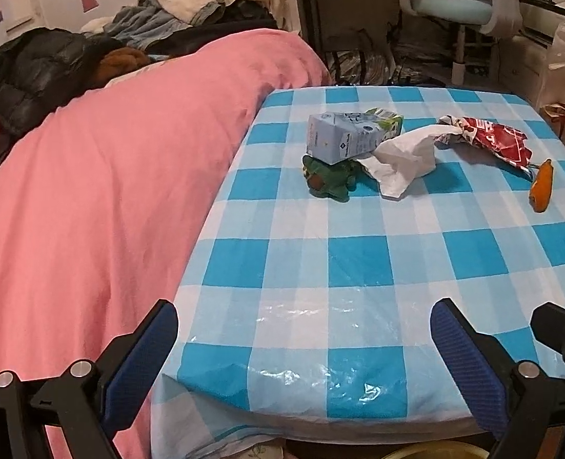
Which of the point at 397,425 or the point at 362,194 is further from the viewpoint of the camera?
the point at 362,194

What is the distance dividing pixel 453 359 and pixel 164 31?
1.049 metres

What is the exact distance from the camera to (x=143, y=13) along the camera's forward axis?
2.714 ft

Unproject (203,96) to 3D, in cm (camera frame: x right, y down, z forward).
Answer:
(-13.0, -21.2, 46.5)

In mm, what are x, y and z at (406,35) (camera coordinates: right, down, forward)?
(614, -977, 1288)

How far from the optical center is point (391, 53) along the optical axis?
1318 mm

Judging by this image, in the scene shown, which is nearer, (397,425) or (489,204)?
(397,425)

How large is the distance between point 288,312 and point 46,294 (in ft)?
0.750

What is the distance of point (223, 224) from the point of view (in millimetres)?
324

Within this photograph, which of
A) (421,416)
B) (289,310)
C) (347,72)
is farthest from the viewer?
(347,72)

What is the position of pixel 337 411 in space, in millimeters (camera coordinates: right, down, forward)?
(35, 124, 187)

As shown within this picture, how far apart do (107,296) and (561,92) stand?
1.269m

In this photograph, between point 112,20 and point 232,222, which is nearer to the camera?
point 232,222

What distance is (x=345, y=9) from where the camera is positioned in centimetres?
137.3

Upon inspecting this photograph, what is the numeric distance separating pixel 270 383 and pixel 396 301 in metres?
0.115

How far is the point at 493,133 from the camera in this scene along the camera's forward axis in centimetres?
33.4

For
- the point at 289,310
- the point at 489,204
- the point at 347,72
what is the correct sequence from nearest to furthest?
1. the point at 289,310
2. the point at 489,204
3. the point at 347,72

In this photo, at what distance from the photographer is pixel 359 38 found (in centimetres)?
139.3

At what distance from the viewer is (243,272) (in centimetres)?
27.8

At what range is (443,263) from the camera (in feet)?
0.819

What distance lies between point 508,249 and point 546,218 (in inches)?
3.05

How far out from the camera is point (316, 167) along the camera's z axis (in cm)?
33.0

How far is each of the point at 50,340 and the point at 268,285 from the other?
8.08 inches
